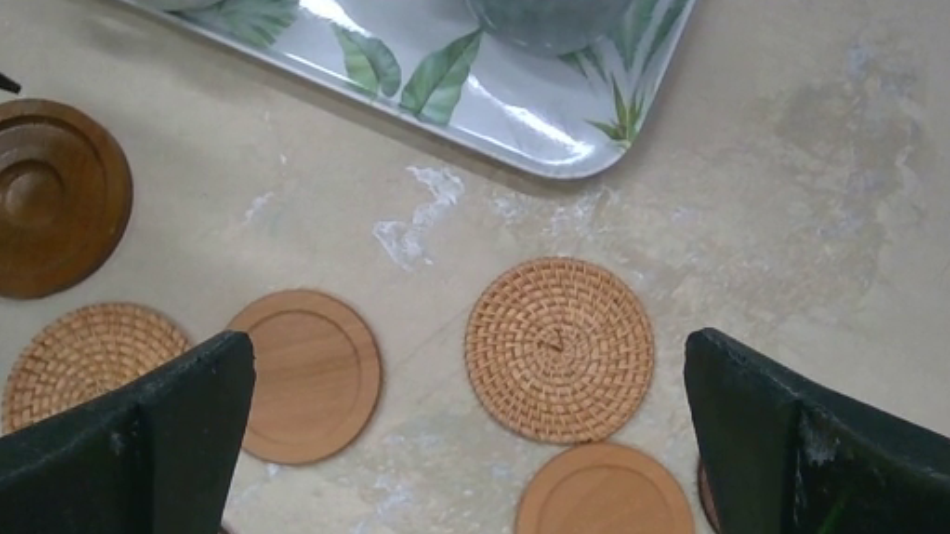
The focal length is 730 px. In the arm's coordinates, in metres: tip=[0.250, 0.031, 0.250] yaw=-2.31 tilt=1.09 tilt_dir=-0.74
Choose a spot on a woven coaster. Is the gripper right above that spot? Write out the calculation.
Woven coaster: at (558, 337)
Spot straight below the gripper: (471, 383)
Gap right in the picture: about 0.046 m
Gap up in the picture: about 0.024 m
Picture right, in the arm's axes = (cos(yaw), sin(yaw)) = (cos(-2.31), sin(-2.31)) = (-0.674, -0.739)
Picture up, in the arm's axes = (-sin(yaw), cos(yaw)) = (0.739, -0.674)
Move = gap right * picture right + gap up * picture up = 0.046 * (-0.674, -0.739) + 0.024 * (0.739, -0.674) = (-0.013, -0.050) m
New position = tip + move = (0.250, 0.031) + (-0.013, -0.050) = (0.237, -0.019) m
Distance to move = sqrt((-0.013)^2 + (-0.050)^2) = 0.052 m
Lined up (within 0.02 m)? 0.052 >= 0.02, so no
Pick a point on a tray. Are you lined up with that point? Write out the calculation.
Tray: at (389, 40)
Spot straight below the gripper: (471, 383)
Gap right in the picture: about -0.046 m
Gap up in the picture: about 0.190 m
Picture right, in the arm's axes = (cos(yaw), sin(yaw)) = (cos(-2.31), sin(-2.31)) = (-0.674, -0.739)
Picture up, in the arm's axes = (-sin(yaw), cos(yaw)) = (0.739, -0.674)
Move = gap right * picture right + gap up * picture up = -0.046 * (-0.674, -0.739) + 0.190 * (0.739, -0.674) = (0.171, -0.094) m
New position = tip + move = (0.250, 0.031) + (0.171, -0.094) = (0.421, -0.063) m
Distance to move = sqrt(0.171^2 + (-0.094)^2) = 0.195 m
Lined up (within 0.02 m)? 0.195 >= 0.02, so no
